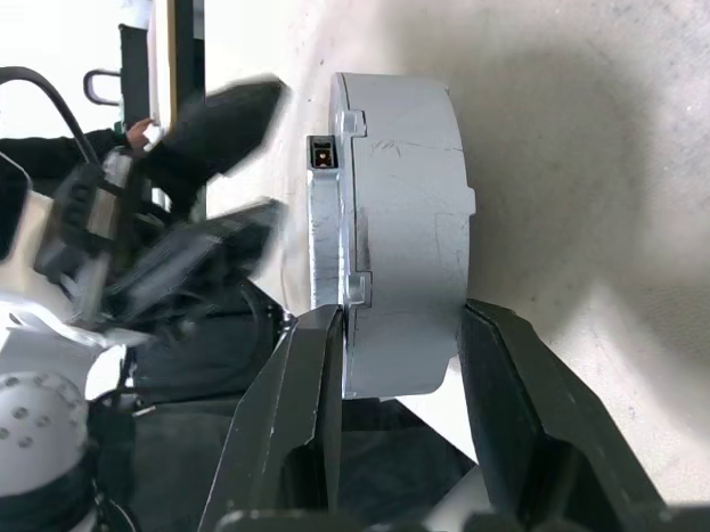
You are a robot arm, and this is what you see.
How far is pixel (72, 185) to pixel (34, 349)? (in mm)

approximately 104 mm

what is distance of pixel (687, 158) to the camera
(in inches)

approximately 3.4 in

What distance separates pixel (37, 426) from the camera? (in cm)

approximately 21.9 cm

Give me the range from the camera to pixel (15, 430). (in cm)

approximately 21.4 cm

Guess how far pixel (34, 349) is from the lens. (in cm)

approximately 21.2 cm

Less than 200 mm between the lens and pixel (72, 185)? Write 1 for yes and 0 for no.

1

